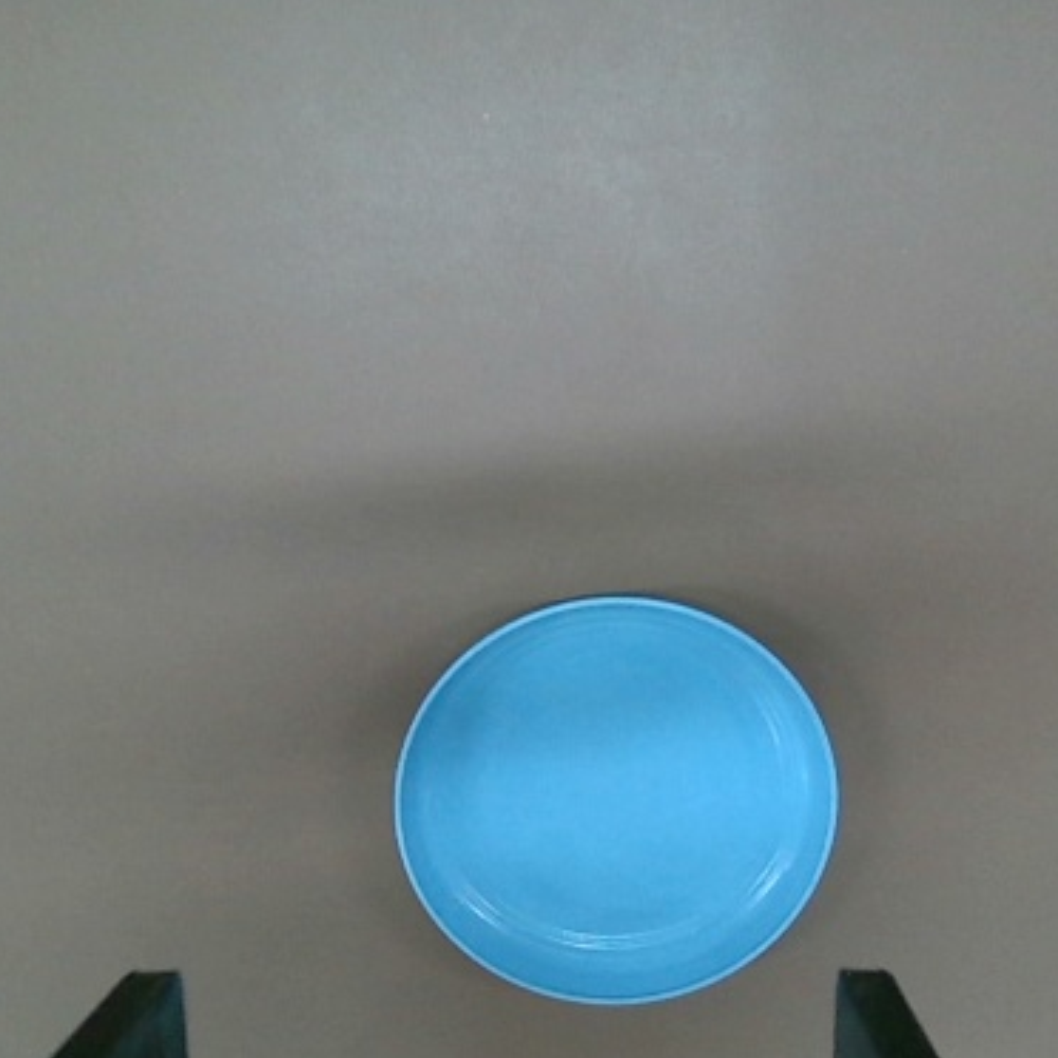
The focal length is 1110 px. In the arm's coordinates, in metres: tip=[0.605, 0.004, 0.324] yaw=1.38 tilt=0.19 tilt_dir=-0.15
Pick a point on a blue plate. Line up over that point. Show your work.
Blue plate: at (621, 797)
Spot straight below the gripper: (552, 517)
Error right in the picture ≈ 0.029 m
Error up in the picture ≈ -0.132 m
Picture right, in the arm's axes = (cos(yaw), sin(yaw)) = (cos(1.38), sin(1.38)) = (0.190, 0.982)
Picture up, in the arm's axes = (-sin(yaw), cos(yaw)) = (-0.982, 0.190)
Move = error right × picture right + error up × picture up = 0.029 × (0.190, 0.982) + (-0.132) × (-0.982, 0.190) = (0.135, 0.003) m
Goal = tip + move = (0.605, 0.004) + (0.135, 0.003) = (0.740, 0.007) m
Distance to move = √(0.135² + 0.003²) = 0.135 m
Lined up before the move (within 0.02 m)? 0.135 ≥ 0.02, so no
